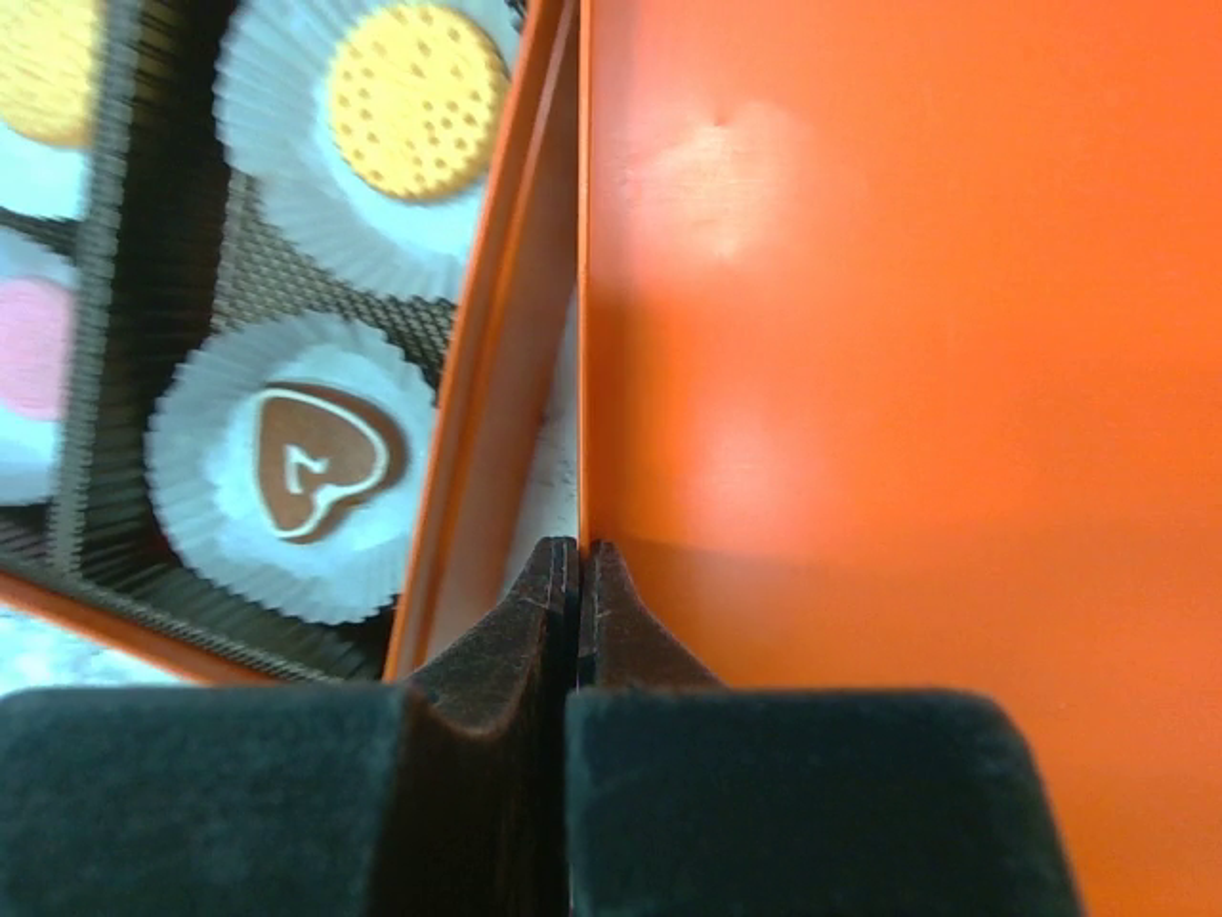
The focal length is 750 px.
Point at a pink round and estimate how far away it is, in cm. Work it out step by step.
Pixel: (35, 306)
Endpoints: (37, 279), (37, 419)
Span in pixels = 419 − 279 = 140 px
Actual span ≈ 4.4 cm
Depth = focal length × actual span / span in pixels = 750 × 4.4 / 140 = 23.6 cm
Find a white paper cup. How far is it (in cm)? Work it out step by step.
Pixel: (333, 581)
Endpoints: (257, 601), (314, 314)
Span in pixels = √((314 − 257)² + (601 − 314)²) = 293 px
Actual span ≈ 8.4 cm
Depth = focal length × actual span / span in pixels = 750 × 8.4 / 293 = 21.5 cm
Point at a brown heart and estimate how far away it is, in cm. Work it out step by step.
Pixel: (333, 449)
Endpoints: (256, 463), (405, 463)
Span in pixels = 405 − 256 = 149 px
Actual span ≈ 4.5 cm
Depth = focal length × actual span / span in pixels = 750 × 4.5 / 149 = 22.7 cm
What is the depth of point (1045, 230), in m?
0.149
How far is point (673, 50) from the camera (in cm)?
14.5
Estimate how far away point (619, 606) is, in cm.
10.9
